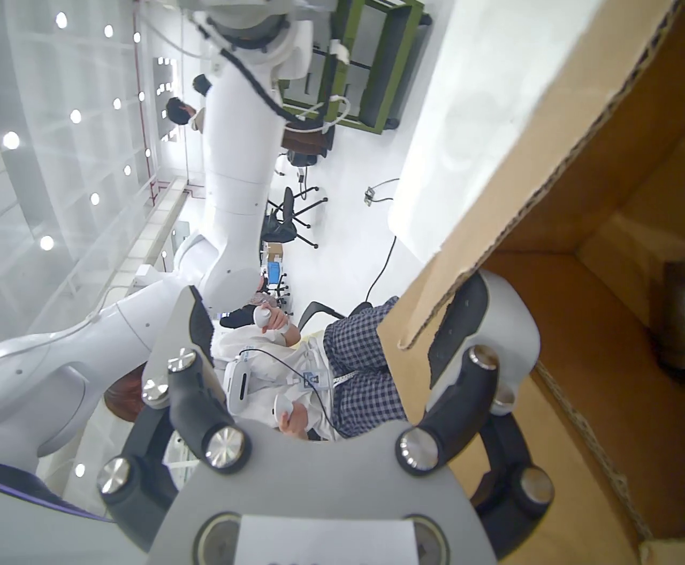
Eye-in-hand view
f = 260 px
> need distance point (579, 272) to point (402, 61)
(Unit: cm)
The distance is about 165.0 centimeters.
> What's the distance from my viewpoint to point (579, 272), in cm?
Roughly 19.3 centimeters from the viewpoint.
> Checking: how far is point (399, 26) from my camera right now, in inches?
Close to 49.6 inches.
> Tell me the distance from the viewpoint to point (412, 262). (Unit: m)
Looks like 1.416 meters.
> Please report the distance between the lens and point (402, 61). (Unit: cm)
Maybe 133.6 centimeters.
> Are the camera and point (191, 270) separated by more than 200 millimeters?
Yes.
